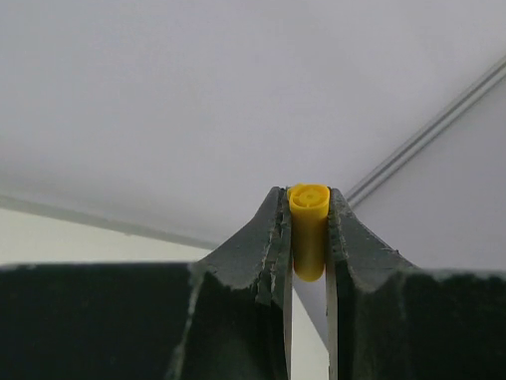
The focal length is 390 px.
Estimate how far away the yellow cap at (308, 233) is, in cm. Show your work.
Real span ~ 3.1 cm
Opposite edges: (308, 185), (308, 280)
Span in the image = 280 - 185 = 95 px
Depth = focal length * real span / span in the image = 390 * 3.1 / 95 = 12.7 cm
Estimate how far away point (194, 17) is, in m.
0.42
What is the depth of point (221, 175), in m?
0.61
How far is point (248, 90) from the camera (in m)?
0.52
